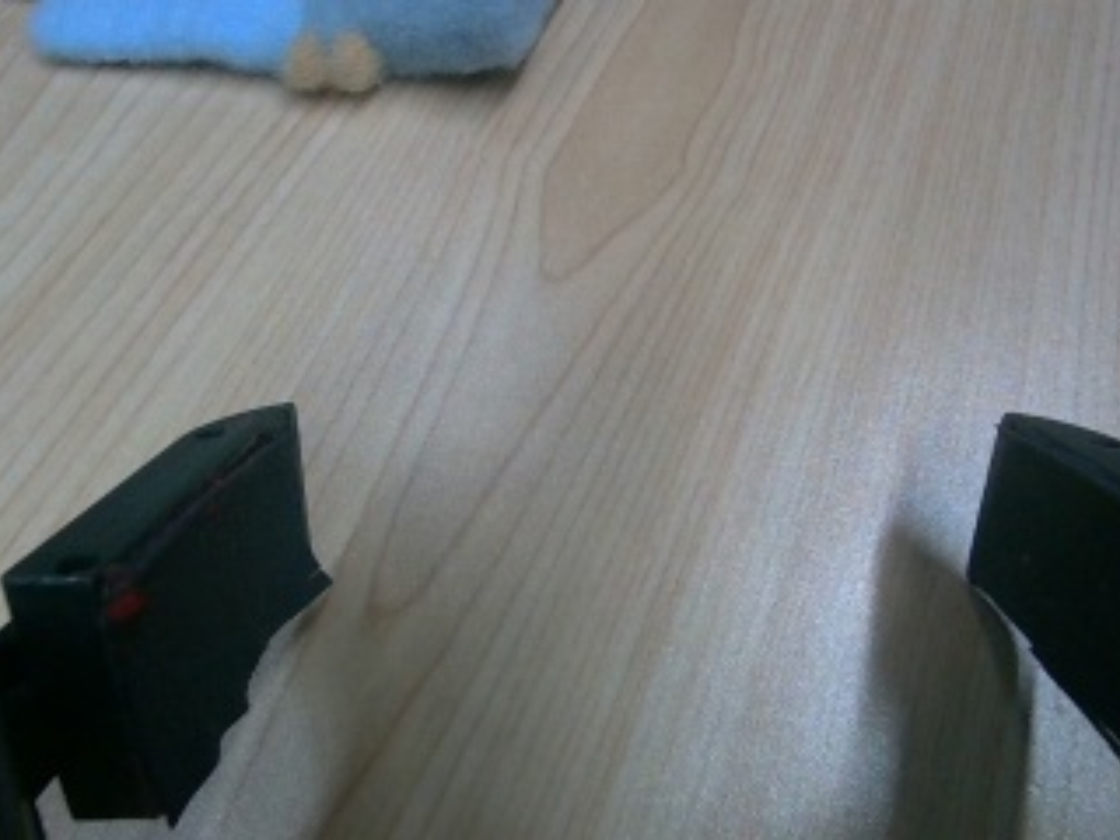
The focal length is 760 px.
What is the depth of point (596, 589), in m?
0.101
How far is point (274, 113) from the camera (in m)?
0.147
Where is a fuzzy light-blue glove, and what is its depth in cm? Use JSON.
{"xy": [337, 43], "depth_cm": 14.2}
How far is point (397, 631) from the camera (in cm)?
9.9
